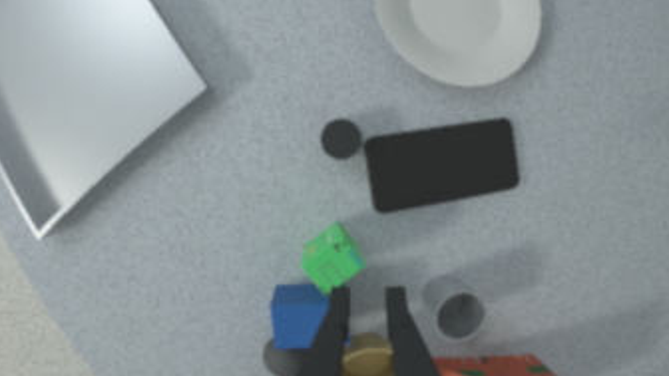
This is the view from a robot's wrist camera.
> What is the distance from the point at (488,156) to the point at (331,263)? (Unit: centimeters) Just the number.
17.7
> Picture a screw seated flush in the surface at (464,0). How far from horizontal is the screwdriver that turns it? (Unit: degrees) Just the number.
90
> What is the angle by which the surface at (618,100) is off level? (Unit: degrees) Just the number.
0
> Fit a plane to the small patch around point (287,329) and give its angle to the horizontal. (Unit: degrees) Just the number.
0
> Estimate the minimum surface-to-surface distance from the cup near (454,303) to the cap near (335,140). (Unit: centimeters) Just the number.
13.6
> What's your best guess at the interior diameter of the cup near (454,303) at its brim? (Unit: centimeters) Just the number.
4.3
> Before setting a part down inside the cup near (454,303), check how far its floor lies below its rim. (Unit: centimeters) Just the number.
5.1
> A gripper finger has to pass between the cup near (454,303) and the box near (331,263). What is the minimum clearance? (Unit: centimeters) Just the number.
7.3
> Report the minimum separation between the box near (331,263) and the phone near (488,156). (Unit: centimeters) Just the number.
3.2
